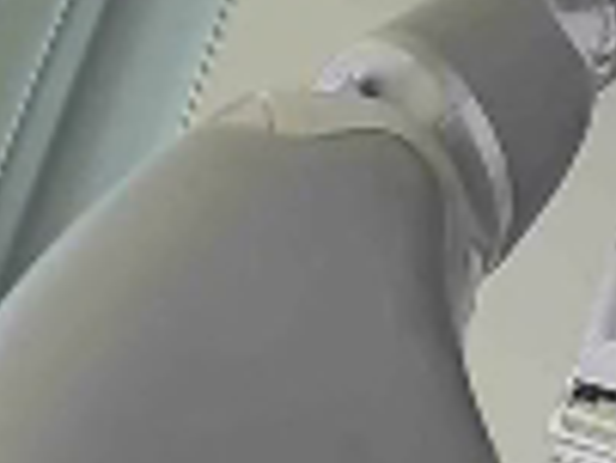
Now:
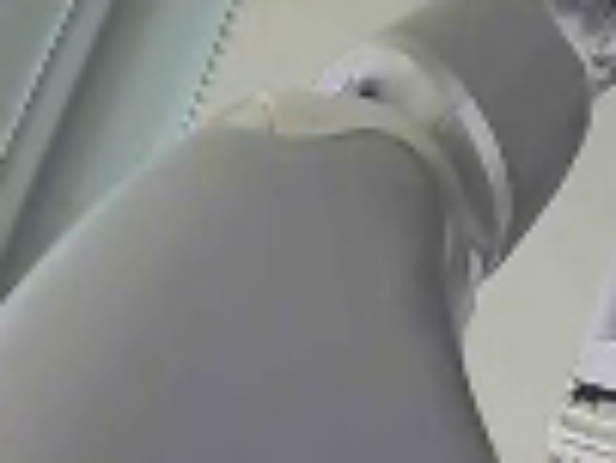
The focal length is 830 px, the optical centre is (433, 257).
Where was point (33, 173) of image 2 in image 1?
[48, 140]
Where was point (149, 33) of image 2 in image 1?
out of view
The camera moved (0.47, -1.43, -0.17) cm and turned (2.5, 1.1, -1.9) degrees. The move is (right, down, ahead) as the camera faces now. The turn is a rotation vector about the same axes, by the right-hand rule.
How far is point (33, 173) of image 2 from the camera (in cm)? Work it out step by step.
Same point in image 1: (48, 140)
Lens distortion: too large to triangulate
Depth by eye ≈ 186.4 cm
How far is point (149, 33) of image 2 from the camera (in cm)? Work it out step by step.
Same point in image 1: out of view, so can't triangulate
Depth by eye ≈ 193.5 cm
